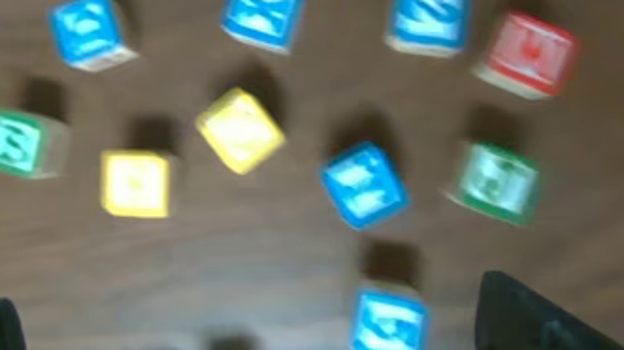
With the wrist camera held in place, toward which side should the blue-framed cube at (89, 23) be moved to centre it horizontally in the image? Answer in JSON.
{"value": "right"}
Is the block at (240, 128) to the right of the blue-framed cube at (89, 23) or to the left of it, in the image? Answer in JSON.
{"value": "right"}
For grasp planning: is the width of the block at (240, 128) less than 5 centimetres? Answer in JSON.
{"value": true}
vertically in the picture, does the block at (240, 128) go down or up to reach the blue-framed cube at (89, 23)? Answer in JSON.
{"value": "up"}
